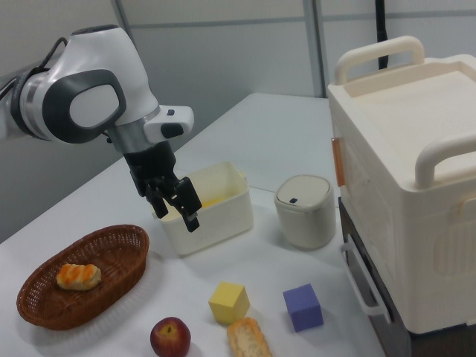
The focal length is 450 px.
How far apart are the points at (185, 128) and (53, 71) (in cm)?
19.4
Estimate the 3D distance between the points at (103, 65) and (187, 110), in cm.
14.5
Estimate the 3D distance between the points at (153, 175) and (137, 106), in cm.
11.5
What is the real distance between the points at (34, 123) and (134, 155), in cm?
15.7
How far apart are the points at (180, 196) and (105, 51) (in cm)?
23.9
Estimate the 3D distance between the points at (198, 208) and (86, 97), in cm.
25.1
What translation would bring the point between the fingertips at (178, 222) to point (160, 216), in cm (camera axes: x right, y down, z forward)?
-3.7, -0.9, 2.4
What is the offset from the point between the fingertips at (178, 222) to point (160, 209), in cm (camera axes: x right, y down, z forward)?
-3.7, -2.1, 2.1
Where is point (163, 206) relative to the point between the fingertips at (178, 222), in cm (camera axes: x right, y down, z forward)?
-3.1, -2.6, 2.5
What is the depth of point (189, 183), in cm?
71.1
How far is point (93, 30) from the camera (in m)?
0.602
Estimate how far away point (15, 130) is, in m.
0.641
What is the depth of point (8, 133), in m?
0.636
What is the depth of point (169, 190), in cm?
72.8
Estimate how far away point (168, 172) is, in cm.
71.7
